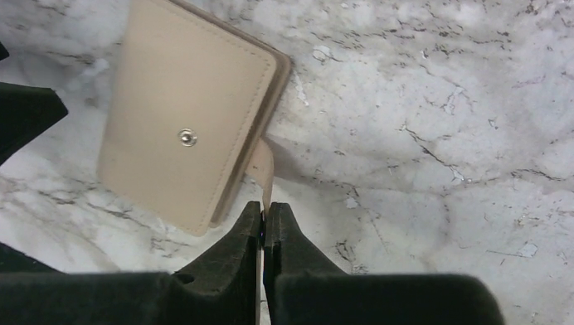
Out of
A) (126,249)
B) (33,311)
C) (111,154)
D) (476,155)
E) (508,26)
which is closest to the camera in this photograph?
(33,311)

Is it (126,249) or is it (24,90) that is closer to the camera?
(24,90)

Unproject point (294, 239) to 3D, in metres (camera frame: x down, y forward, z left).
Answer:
(0.022, 0.101, -0.002)

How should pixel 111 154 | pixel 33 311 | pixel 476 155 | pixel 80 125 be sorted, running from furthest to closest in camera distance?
pixel 80 125, pixel 111 154, pixel 476 155, pixel 33 311

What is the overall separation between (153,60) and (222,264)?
0.118 meters

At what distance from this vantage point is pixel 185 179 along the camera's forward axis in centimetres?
17.9

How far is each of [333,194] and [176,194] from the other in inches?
3.15

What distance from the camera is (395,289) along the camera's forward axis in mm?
33

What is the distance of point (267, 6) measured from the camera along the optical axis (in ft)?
0.516

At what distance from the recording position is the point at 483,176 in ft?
0.517

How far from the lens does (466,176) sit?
0.160 meters

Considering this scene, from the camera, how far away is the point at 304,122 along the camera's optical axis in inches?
6.77

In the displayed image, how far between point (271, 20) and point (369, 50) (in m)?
0.045

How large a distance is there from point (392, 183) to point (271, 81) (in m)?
0.074

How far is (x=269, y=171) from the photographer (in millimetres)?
178

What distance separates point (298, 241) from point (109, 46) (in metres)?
0.153

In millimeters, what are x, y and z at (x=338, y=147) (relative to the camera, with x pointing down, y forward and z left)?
(-7, 172, -25)

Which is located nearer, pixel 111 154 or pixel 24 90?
pixel 24 90

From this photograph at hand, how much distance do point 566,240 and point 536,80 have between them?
7.5 cm

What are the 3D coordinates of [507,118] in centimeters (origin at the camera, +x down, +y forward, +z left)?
(-1.8, 14.7, -9.0)

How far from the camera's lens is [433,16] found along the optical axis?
0.141m

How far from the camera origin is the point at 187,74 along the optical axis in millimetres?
161

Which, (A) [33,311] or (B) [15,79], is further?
(B) [15,79]
